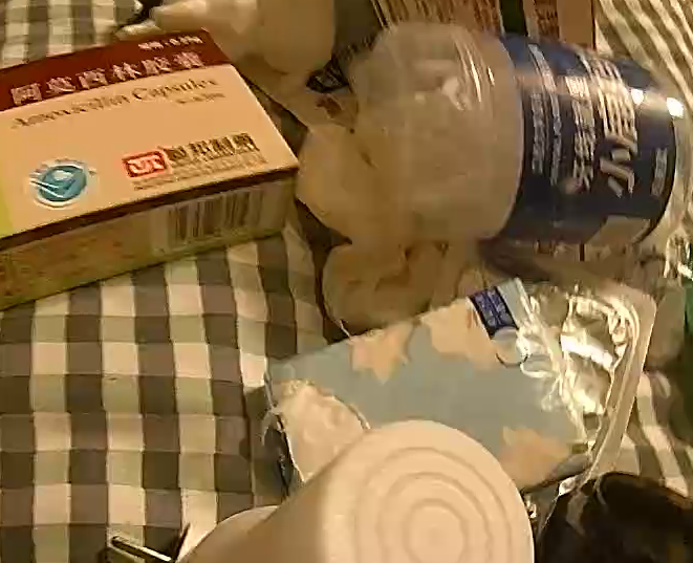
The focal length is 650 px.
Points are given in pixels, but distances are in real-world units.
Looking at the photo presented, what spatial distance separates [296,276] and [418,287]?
42 millimetres

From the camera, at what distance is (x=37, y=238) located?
0.542 ft

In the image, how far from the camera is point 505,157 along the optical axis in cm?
17.4

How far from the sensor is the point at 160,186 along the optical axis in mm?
178

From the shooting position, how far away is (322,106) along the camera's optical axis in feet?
0.79

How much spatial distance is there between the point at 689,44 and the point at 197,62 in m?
0.31

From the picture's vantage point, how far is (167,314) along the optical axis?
0.19m

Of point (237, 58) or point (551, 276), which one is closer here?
point (551, 276)

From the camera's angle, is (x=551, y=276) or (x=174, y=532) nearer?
(x=174, y=532)

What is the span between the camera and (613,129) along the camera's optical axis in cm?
18.1

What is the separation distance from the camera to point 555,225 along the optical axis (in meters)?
0.19

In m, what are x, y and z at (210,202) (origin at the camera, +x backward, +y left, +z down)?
(-0.190, 0.040, -0.024)

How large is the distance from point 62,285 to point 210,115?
71 millimetres

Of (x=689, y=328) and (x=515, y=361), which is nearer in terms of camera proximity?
(x=515, y=361)

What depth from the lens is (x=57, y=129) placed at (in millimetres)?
182

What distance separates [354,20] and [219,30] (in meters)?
0.06

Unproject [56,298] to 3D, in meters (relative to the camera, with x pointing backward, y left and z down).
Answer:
(-0.186, 0.090, 0.003)
